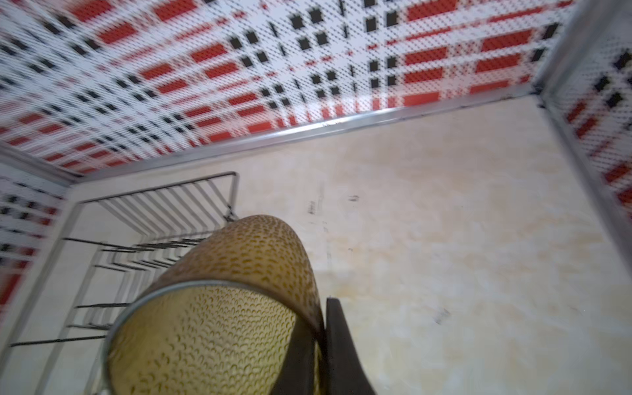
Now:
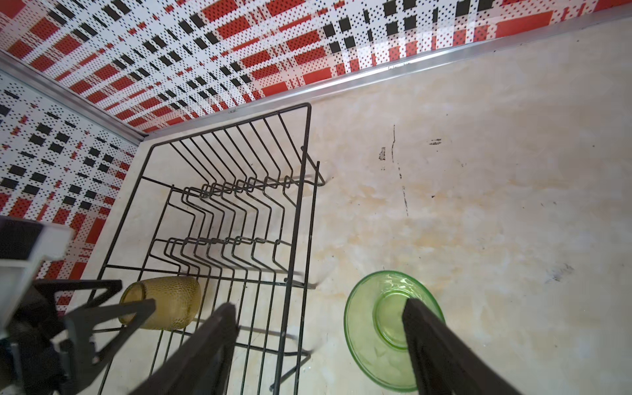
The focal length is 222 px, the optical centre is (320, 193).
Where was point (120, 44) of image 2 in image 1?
[45, 94]
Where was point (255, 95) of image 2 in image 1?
[201, 141]
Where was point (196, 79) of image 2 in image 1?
[134, 126]
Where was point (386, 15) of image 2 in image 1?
[313, 83]
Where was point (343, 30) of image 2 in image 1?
[276, 92]
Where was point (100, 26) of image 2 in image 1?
[20, 77]
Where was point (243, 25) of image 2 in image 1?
[179, 84]
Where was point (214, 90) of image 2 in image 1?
[156, 136]
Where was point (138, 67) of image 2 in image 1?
[66, 114]
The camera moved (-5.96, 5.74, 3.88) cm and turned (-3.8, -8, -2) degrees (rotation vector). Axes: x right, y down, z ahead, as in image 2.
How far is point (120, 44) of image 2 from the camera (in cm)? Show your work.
Match in image 1: (45, 94)
Lens distortion: small, but non-square pixels can throw off triangulation
Estimated depth: about 46.6 cm
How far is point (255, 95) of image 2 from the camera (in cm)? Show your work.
Match in image 1: (201, 141)
Lens distortion: small, but non-square pixels can throw off triangulation
Estimated depth: about 57.3 cm
